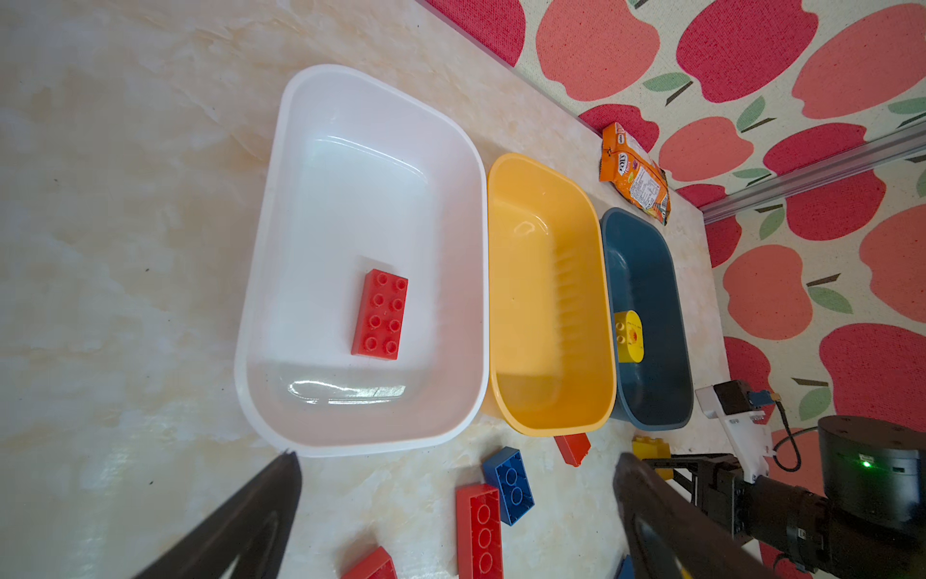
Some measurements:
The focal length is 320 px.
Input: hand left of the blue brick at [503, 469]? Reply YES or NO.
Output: YES
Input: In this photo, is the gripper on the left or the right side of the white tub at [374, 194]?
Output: right
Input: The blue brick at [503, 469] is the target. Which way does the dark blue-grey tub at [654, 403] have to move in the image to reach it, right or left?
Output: left
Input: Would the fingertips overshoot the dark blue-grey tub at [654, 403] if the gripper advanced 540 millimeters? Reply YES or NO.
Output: YES
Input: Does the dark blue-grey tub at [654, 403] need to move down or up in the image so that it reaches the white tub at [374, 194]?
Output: up
